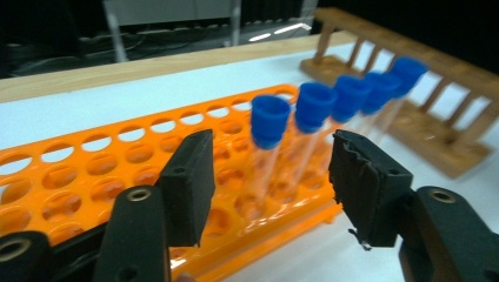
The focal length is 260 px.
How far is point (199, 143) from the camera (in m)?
0.091
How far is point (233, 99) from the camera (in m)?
0.223
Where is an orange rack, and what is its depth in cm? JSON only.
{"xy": [66, 173], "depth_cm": 15.4}
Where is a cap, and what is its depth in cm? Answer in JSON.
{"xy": [318, 96], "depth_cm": 11.0}
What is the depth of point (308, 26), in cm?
248.4
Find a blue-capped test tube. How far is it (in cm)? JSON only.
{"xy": [271, 108], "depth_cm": 10.5}
